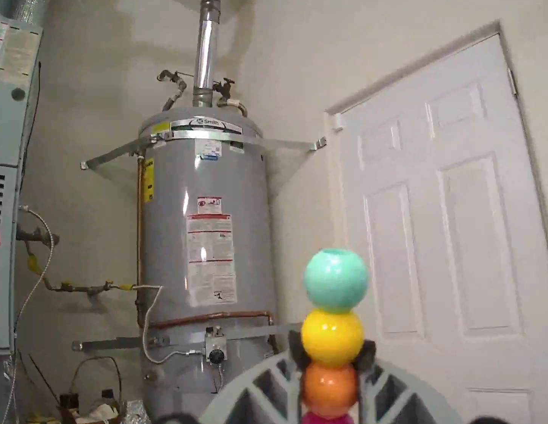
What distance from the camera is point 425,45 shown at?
1.417m

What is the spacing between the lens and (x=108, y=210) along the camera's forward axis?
76.02 inches

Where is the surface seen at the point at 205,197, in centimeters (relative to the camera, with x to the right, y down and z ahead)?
(-29.4, -6.7, 162.2)

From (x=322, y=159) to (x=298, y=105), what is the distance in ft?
1.265

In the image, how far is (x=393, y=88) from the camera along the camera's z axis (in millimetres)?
1554

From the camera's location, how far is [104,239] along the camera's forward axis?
1873mm

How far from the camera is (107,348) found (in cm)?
158.3

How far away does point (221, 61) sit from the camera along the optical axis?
2640mm

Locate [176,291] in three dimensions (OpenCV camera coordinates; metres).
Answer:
(-0.402, 0.316, 1.513)

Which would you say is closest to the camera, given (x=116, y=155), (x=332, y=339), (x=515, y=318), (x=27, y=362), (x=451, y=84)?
(x=332, y=339)

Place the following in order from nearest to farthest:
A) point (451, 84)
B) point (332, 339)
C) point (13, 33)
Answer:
point (332, 339)
point (13, 33)
point (451, 84)

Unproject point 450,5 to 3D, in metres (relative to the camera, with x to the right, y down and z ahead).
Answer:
(0.660, -0.818, 1.338)

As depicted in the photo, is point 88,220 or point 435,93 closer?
point 435,93

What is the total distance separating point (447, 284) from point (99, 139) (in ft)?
6.020

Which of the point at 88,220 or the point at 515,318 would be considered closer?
the point at 515,318

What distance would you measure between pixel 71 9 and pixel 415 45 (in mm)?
1877

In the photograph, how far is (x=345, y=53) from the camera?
176.7 centimetres

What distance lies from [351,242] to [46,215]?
55.61 inches

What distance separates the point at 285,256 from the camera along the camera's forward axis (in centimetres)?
186.5

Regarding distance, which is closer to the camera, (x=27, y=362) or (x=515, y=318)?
(x=515, y=318)

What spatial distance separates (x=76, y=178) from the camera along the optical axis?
74.05 inches

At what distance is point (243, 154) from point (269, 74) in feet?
2.345

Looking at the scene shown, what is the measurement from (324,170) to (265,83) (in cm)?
78.8
